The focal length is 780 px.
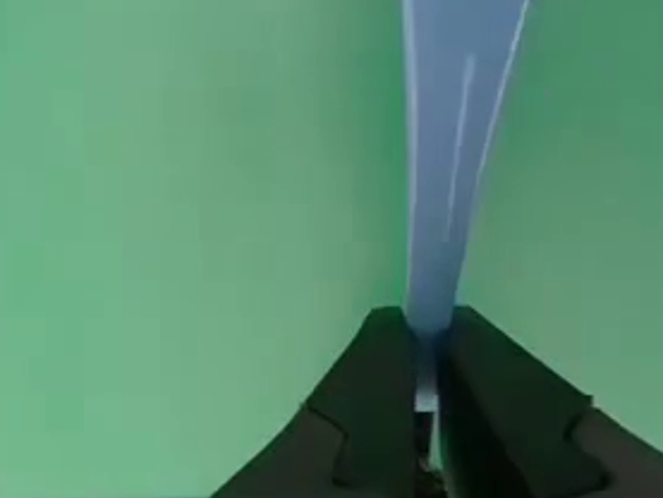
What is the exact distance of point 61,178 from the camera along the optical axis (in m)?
0.16

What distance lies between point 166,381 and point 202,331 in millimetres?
17

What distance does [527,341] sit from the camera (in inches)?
6.56

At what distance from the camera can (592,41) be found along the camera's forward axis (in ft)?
0.45

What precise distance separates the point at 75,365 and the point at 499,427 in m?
0.13

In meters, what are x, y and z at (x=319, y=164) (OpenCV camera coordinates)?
(-0.002, -0.017, 0.153)

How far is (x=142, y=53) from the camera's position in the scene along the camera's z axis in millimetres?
147

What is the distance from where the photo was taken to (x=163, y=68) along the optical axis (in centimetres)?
14.8

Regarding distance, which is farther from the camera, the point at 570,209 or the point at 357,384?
the point at 570,209

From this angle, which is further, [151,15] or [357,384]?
[151,15]

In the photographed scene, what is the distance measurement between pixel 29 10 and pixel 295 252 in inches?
2.72

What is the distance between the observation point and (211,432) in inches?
7.26

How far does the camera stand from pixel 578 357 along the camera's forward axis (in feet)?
0.55

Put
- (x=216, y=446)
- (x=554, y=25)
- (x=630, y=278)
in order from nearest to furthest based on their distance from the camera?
(x=554, y=25) → (x=630, y=278) → (x=216, y=446)

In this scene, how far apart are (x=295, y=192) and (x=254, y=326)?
0.03m

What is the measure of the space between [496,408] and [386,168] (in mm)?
83

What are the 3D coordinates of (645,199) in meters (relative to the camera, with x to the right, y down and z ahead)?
(0.062, -0.010, 0.150)

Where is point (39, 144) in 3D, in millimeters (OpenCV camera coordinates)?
(-58, -21, 157)

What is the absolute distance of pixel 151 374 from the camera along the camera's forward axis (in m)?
0.18

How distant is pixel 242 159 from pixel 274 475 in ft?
0.32

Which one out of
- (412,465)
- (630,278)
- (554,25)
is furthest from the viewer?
(630,278)

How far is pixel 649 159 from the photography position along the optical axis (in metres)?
0.15

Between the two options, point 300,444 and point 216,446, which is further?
point 216,446
